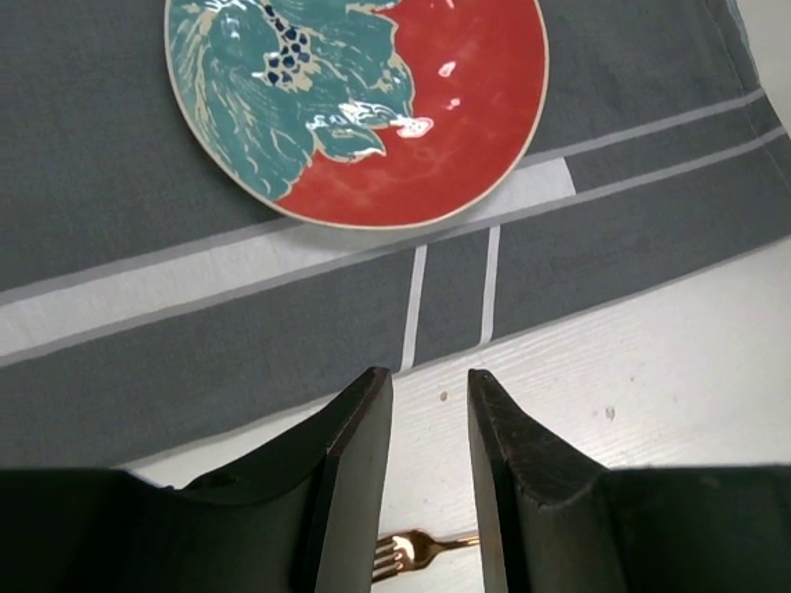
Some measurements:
How far are the tips of the gripper jaws from the placemat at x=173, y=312 in centimetres?
20.5 centimetres.

Looking down the gripper's axis, how far ahead of the tips is the plate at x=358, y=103 in centimetres?
21.7 centimetres.

how much distance between gripper fingers and the fork at x=407, y=550
(Unit: centimetres)
20.4 centimetres.

